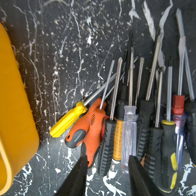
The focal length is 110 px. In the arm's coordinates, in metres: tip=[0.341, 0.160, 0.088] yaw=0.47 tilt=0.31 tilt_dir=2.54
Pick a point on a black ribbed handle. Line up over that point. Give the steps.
Black ribbed handle: at (106, 144)
Spot straight below the gripper: (114, 134)
Error right in the image ≈ -0.010 m
Error up in the image ≈ -0.011 m
Image right, in the arm's axes = (cos(yaw), sin(yaw)) = (cos(0.47), sin(0.47)) = (0.892, 0.453)
Image up, in the arm's axes = (-sin(yaw), cos(yaw)) = (-0.453, 0.892)
Move = error right × image right + error up × image up = -0.010 × (0.892, 0.453) + (-0.011) × (-0.453, 0.892) = (-0.004, -0.014) m
New position = tip + move = (0.341, 0.160) + (-0.004, -0.014) = (0.337, 0.146) m
Distance to move = √((-0.004)² + (-0.014)²) = 0.015 m
Lined up to begin with (within 0.02 m)? 0.015 < 0.02, so yes
